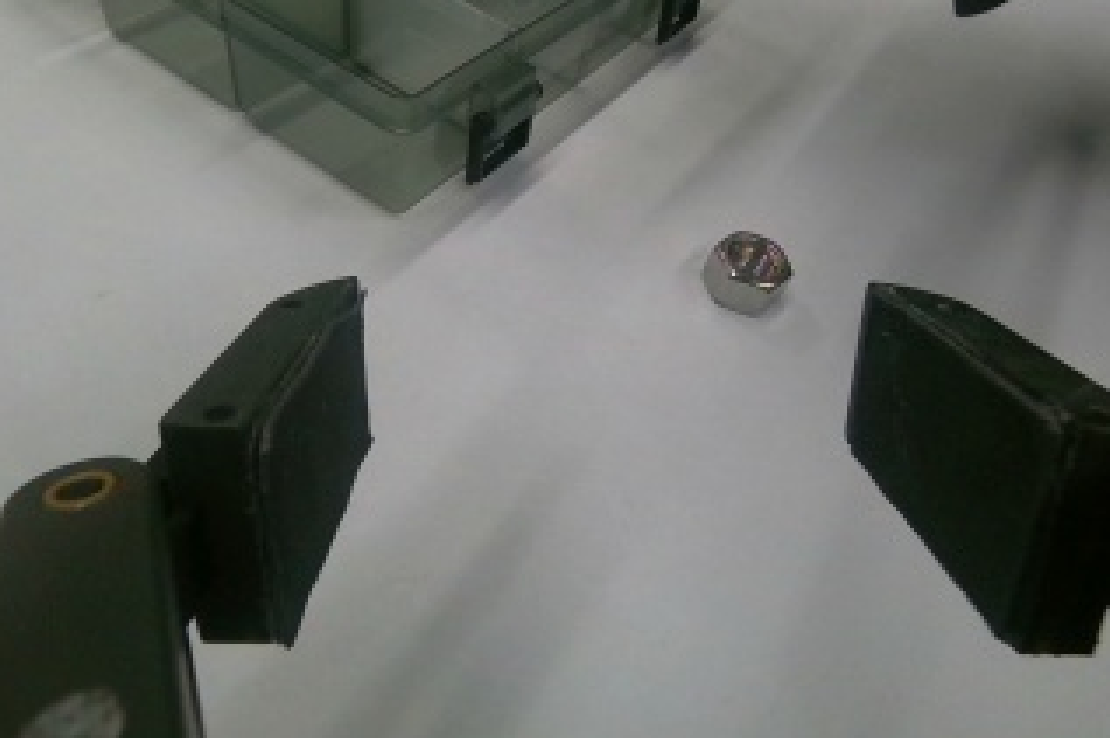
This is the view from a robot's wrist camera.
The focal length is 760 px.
Confirm or deny: the nut is wider than 1 centimeter. (yes/no)
yes

